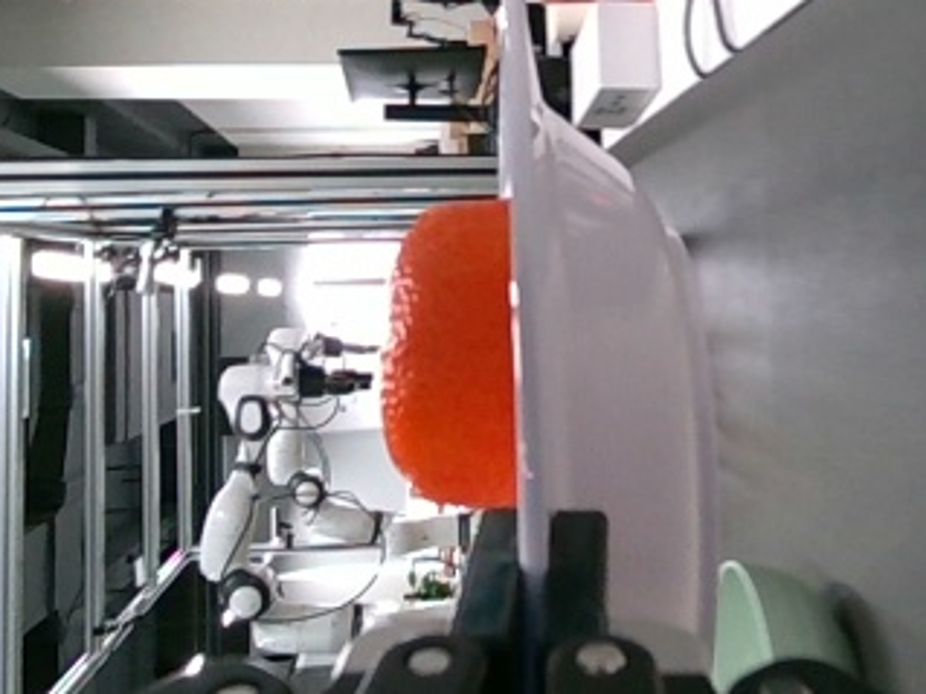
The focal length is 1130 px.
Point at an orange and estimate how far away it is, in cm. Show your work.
Position in the image: (448, 367)
Edges: (443, 206), (450, 505)
Apparent size = √((450 - 443)² + (505 - 206)²) = 299 px
Physical size ≈ 5.7 cm
Distance = focal length · physical size / apparent size = 1130 · 5.7 / 299 = 21.5 cm
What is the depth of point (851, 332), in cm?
60.2
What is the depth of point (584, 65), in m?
1.227
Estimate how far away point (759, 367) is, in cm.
77.6
